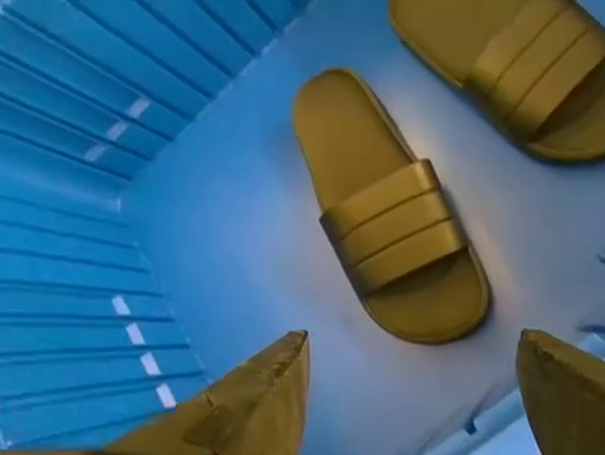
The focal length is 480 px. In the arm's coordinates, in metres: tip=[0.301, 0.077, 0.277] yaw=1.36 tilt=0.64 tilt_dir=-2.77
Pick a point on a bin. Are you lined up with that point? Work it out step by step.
Bin: pixel (114, 251)
Spot straight below the gripper: (526, 345)
Offset right in the picture ≈ -0.366 m
Offset up in the picture ≈ 0.086 m
Picture right, in the arm's axes = (cos(yaw), sin(yaw)) = (cos(1.36), sin(1.36)) = (0.209, 0.978)
Picture up, in the arm's axes = (-sin(yaw), cos(yaw)) = (-0.978, 0.209)
Move = offset right × picture right + offset up × picture up = -0.366 × (0.209, 0.978) + 0.086 × (-0.978, 0.209) = (-0.161, -0.340) m
New position = tip + move = (0.301, 0.077) + (-0.161, -0.340) = (0.140, -0.263) m
Distance to move = √((-0.161)² + (-0.340)²) = 0.376 m
Lined up (within 0.02 m)? 0.376 ≥ 0.02, so no
